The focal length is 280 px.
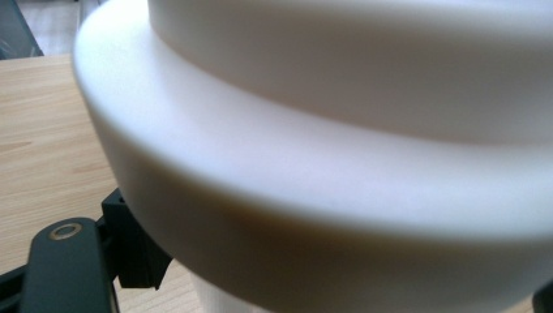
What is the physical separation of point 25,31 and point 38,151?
1.75 metres

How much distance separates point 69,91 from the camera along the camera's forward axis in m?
0.31

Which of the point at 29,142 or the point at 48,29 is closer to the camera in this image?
the point at 29,142

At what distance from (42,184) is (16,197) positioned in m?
0.02

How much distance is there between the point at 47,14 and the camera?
2113 mm

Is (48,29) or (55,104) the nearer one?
(55,104)

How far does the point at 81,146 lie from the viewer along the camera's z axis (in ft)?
0.82

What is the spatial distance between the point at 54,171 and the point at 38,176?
11 mm

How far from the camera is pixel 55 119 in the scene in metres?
0.28

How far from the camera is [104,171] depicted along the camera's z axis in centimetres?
23.2

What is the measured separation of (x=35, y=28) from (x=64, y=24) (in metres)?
0.17

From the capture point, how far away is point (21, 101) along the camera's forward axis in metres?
0.29

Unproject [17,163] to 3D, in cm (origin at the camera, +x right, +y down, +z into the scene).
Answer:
(-21.3, 0.6, 23.2)

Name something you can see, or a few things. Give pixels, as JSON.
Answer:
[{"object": "lid", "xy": [326, 162]}]

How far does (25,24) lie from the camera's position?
4.836 feet

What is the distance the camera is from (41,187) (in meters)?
0.22

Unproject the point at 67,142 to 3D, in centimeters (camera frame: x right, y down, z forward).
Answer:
(-18.8, -1.2, 25.3)
